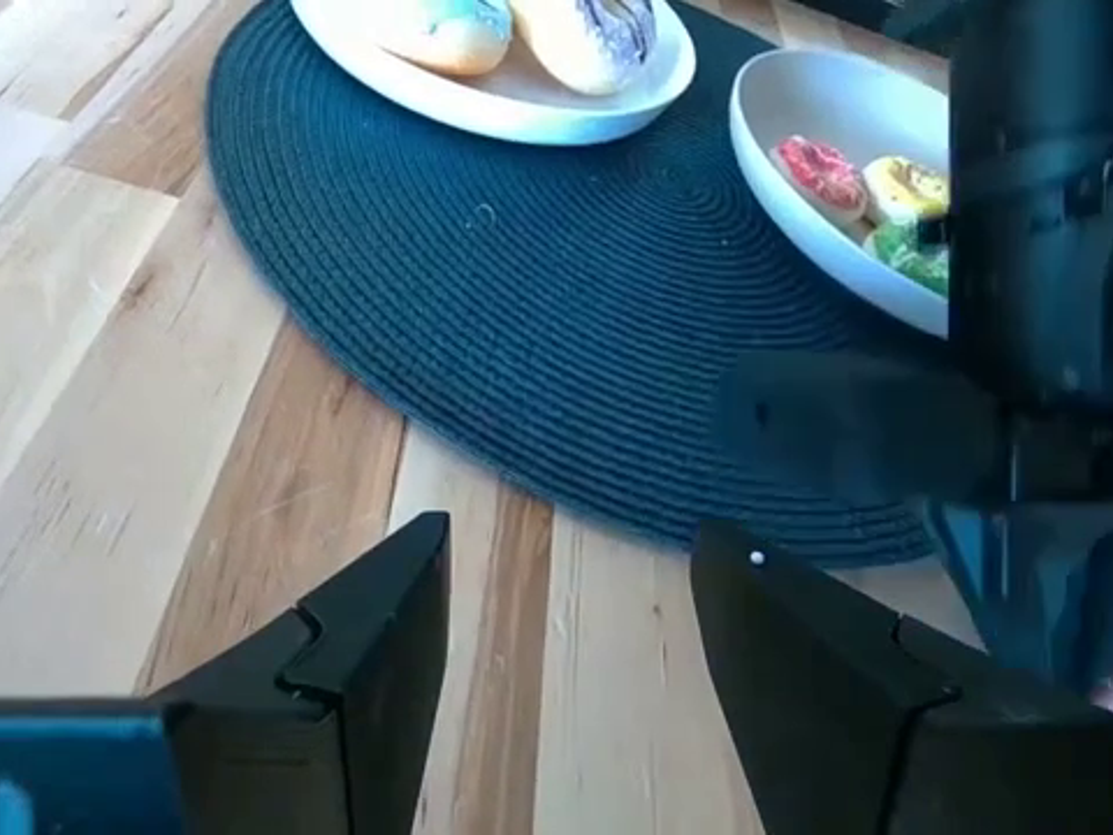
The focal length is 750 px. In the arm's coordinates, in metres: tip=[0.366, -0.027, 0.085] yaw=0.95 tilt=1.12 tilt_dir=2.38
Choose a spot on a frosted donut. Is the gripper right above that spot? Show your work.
Frosted donut: at (590, 38)
Going straight down, the gripper lands at: (463, 751)
Error right in the picture ≈ 0.028 m
Error up in the picture ≈ 0.283 m
Picture right, in the arm's axes = (cos(yaw), sin(yaw)) = (cos(0.95), sin(0.95)) = (0.582, 0.813)
Picture up, in the arm's axes = (-sin(yaw), cos(yaw)) = (-0.813, 0.582)
Move = error right × picture right + error up × picture up = 0.028 × (0.582, 0.813) + 0.283 × (-0.813, 0.582) = (-0.214, 0.187) m
New position = tip + move = (0.366, -0.027) + (-0.214, 0.187) = (0.152, 0.160) m
Length of the move = √((-0.214)² + 0.187²) = 0.284 m
Lined up (within 0.02 m)? 0.284 ≥ 0.02, so no
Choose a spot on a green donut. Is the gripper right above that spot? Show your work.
Green donut: at (919, 263)
Going straight down, the gripper lands at: (463, 751)
Error right in the picture ≈ 0.175 m
Error up in the picture ≈ 0.202 m
Picture right, in the arm's axes = (cos(yaw), sin(yaw)) = (cos(0.95), sin(0.95)) = (0.582, 0.813)
Picture up, in the arm's axes = (-sin(yaw), cos(yaw)) = (-0.813, 0.582)
Move = error right × picture right + error up × picture up = 0.175 × (0.582, 0.813) + 0.202 × (-0.813, 0.582) = (-0.062, 0.260) m
New position = tip + move = (0.366, -0.027) + (-0.062, 0.260) = (0.304, 0.233) m
Length of the move = √((-0.062)² + 0.260²) = 0.267 m
Lined up (within 0.02 m)? 0.267 ≥ 0.02, so no
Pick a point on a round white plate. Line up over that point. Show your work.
Round white plate: at (511, 105)
Going straight down, the gripper lands at: (463, 751)
Error right in the picture ≈ -0.003 m
Error up in the picture ≈ 0.226 m
Picture right, in the arm's axes = (cos(yaw), sin(yaw)) = (cos(0.95), sin(0.95)) = (0.582, 0.813)
Picture up, in the arm's axes = (-sin(yaw), cos(yaw)) = (-0.813, 0.582)
Move = error right × picture right + error up × picture up = -0.003 × (0.582, 0.813) + 0.226 × (-0.813, 0.582) = (-0.185, 0.129) m
New position = tip + move = (0.366, -0.027) + (-0.185, 0.129) = (0.181, 0.102) m
Length of the move = √((-0.185)² + 0.129²) = 0.226 m
Lined up before the move (within 0.02 m)? 0.226 ≥ 0.02, so no
